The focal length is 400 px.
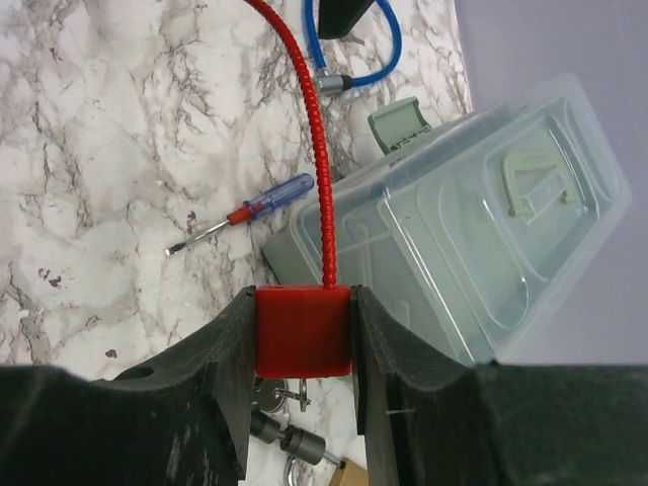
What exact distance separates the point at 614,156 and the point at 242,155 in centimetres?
46.5

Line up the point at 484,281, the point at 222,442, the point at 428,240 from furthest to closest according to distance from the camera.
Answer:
the point at 484,281 → the point at 428,240 → the point at 222,442

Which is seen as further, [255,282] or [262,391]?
[255,282]

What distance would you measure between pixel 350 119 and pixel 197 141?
0.745ft

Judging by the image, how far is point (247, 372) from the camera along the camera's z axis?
0.11 m

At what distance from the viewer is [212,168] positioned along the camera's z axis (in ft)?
1.45

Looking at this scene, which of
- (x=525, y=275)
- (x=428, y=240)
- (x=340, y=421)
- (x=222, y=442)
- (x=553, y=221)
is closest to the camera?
(x=222, y=442)

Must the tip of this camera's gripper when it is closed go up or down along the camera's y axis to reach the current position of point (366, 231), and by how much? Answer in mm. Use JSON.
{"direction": "up", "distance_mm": 30}

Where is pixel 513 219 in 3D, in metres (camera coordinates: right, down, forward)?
(0.168, -0.024, 0.355)

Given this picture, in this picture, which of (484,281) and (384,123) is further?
(384,123)

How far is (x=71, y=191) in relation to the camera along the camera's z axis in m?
0.36

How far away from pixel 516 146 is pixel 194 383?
0.40 m

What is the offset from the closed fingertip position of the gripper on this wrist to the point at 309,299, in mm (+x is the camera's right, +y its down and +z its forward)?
(0, -2, -15)

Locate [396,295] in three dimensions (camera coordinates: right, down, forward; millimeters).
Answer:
(53, 38, 304)

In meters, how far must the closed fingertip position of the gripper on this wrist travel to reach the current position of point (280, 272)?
0.28

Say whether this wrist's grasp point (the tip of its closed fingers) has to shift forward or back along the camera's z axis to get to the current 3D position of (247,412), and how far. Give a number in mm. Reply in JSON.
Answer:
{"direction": "back", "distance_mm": 38}

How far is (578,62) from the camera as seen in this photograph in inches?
23.09

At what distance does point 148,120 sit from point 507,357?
1.341 feet

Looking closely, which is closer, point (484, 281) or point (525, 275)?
point (484, 281)

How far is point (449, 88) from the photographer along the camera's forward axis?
2.318ft

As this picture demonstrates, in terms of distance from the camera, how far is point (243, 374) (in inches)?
4.11

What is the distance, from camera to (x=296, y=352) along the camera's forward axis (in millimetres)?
133

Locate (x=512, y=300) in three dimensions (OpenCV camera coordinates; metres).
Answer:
(0.152, 0.044, 0.323)

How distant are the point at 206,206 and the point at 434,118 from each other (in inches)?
16.88

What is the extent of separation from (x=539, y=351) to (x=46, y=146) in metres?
0.69

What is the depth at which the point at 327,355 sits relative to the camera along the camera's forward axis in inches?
5.25

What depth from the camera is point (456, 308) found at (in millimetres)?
287
